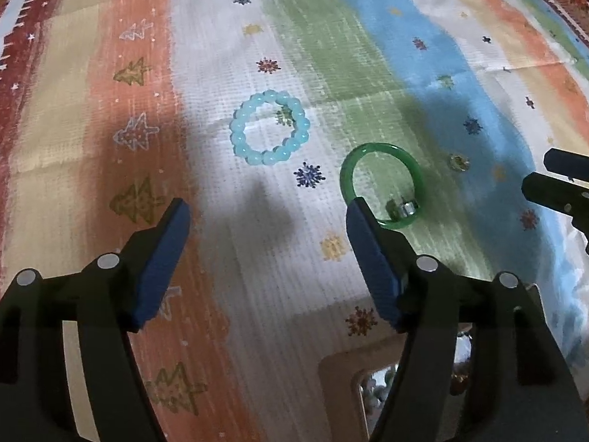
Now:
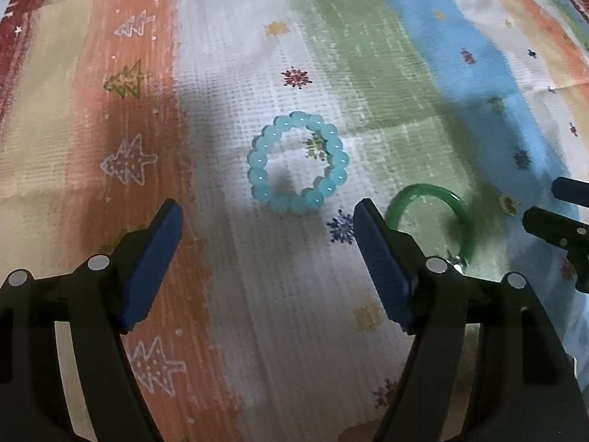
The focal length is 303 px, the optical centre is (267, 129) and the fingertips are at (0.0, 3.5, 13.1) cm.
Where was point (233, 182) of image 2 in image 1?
[219, 144]
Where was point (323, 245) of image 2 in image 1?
[292, 189]
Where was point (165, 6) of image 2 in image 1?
[161, 14]
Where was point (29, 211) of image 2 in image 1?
[49, 177]
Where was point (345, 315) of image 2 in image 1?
[313, 247]
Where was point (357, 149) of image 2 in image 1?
[317, 117]
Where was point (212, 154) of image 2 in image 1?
[202, 124]
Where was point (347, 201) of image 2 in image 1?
[309, 156]
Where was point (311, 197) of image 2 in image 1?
[280, 153]
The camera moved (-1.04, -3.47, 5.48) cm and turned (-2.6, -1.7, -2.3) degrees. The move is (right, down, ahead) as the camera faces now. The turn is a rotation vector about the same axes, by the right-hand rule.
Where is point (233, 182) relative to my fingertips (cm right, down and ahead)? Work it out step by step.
In image 1: (219, 144)
Lens distortion: small
Corrected for the turn = (219, 144) rotated by (2.6, 1.7, 2.3) degrees = (228, 128)
Disparity in y = 128 - 182 = -54 px
Pixels from centre = 128 - 129 = -1 px
Depth = (focal length × move down - pixels from centre × move ahead) / disparity = (303 × (-3.47) - (-1) × 5.48) / (-54) = (-1051.41 - (-5.48)) / (-54) = -1045.93 / (-54) = 19.4 cm
Right of the camera = (x - centre x) × depth / focal length = (233 - 267) × 19.4 / 303 = -2.2 cm
Down from the camera = (y - centre y) × depth / focal length = (182 - 129) × 19.4 / 303 = 3.4 cm
Offset = (right, down, depth) - fingertips = (-2.2, 3.4, 19.4) - (0.0, 3.5, 13.1) = (-2.2, -0.1, 6.3) cm
Between the fingers? no
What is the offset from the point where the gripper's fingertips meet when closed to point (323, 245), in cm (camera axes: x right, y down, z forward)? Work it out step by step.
In image 1: (292, 189)
Lens distortion: too large to triangulate
Depth ≈ 17.2 cm
Right of the camera ≈ 3.4 cm
Down from the camera ≈ 7.0 cm
Offset = (right, down, depth) - fingertips = (3.4, 7.0, 17.2) - (0.0, 3.5, 13.1) = (3.4, 3.5, 4.1) cm
Between the fingers? no
